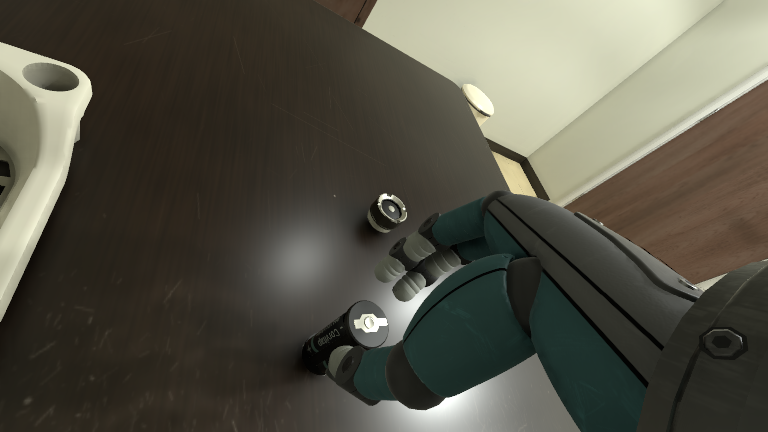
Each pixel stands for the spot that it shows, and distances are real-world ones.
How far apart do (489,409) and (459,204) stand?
0.661ft

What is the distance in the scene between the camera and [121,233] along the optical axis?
6.51 inches

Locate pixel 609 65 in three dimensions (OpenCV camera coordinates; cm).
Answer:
(146.7, -97.9, 214.6)

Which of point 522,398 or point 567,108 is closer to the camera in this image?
point 522,398

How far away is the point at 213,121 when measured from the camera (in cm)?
23.8

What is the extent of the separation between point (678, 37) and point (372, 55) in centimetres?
259.4

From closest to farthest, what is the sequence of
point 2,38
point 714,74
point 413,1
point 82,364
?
point 82,364
point 2,38
point 413,1
point 714,74

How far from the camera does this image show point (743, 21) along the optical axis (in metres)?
1.813

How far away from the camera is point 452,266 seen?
16.3 cm

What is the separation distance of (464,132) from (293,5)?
0.283m

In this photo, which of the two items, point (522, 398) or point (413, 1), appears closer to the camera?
point (522, 398)

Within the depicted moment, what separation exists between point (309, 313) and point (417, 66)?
1.530 feet

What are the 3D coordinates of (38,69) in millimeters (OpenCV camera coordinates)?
(-159, -68, 152)

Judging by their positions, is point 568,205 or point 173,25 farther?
point 568,205

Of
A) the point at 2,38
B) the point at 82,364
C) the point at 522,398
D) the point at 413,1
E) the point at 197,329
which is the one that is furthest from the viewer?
the point at 413,1

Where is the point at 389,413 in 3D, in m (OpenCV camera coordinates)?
(0.003, 0.114, 0.191)

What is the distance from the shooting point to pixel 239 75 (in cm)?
28.1

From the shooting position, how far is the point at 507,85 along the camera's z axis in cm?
214.3

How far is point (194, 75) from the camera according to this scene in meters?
0.252

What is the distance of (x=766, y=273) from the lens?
3.9 cm

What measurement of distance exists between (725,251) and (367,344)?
235.0 cm

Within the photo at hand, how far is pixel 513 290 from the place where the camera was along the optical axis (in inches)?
2.87
